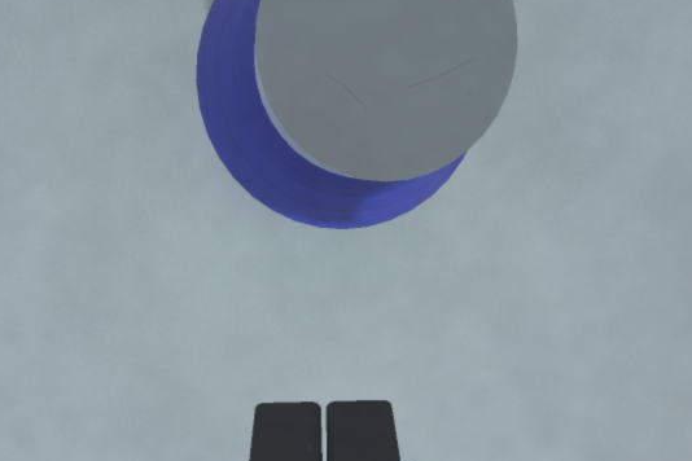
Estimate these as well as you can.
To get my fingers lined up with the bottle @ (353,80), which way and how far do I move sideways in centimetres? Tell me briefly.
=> Around 0.3 centimeters right.
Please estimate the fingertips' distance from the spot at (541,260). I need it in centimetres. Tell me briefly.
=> 13.2 centimeters, roughly.
